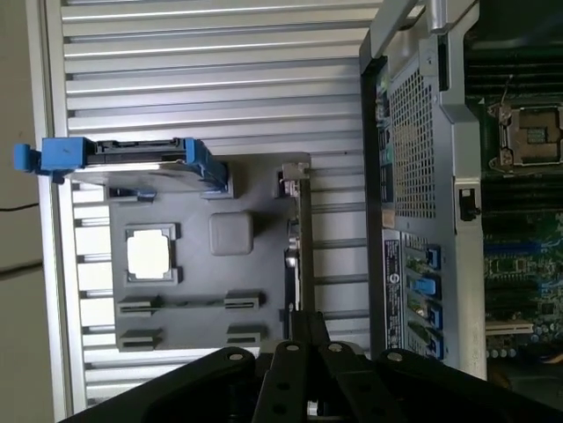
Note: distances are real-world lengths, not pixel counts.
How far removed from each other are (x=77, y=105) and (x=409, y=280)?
15.60 inches

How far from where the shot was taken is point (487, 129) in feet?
1.166

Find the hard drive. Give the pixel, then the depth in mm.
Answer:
[133,159], 223 mm

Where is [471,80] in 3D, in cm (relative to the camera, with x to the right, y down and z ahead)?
(19.5, -13.8, 35.5)

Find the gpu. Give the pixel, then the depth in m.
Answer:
(299,239), 0.298 m

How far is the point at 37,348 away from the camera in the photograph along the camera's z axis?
3.933ft

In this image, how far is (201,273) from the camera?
0.373 meters

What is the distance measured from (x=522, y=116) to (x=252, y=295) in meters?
0.335

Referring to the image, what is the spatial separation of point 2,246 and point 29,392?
1.721ft

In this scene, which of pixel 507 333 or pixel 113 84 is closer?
pixel 507 333

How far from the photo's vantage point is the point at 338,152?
0.379 meters

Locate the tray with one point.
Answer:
(203, 282)

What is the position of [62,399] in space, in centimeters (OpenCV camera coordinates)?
(-24.3, 20.4, 38.2)

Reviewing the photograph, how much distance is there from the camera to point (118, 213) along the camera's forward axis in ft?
1.213

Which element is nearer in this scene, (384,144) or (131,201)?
(384,144)

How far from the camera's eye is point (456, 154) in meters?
0.207

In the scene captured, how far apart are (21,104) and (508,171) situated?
147.2 cm

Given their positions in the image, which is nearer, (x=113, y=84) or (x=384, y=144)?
(x=384, y=144)

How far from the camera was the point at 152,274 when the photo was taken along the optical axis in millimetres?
358

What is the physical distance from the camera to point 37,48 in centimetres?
37.4
